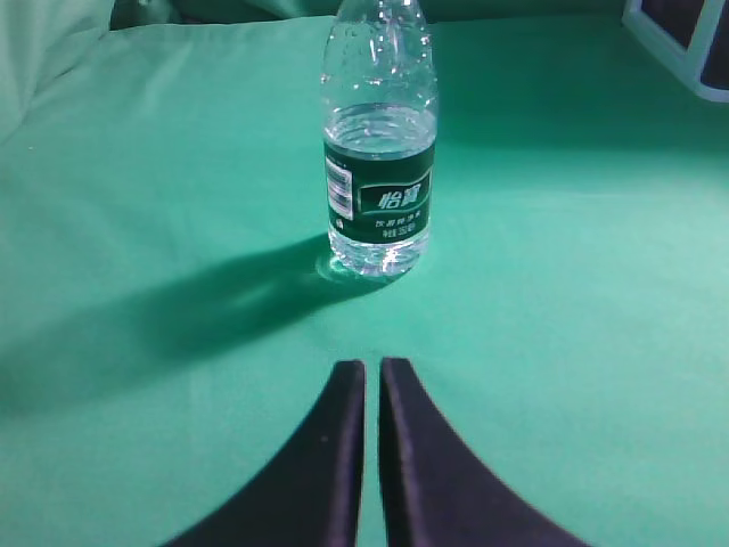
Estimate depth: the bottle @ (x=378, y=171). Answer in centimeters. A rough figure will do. 28
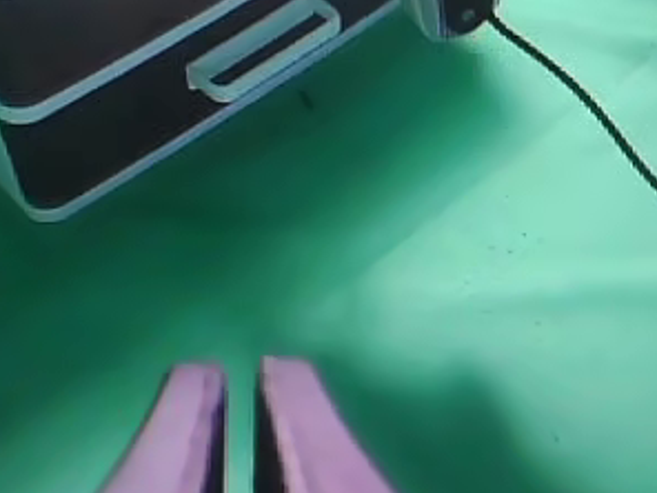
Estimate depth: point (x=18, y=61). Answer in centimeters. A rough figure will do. 56
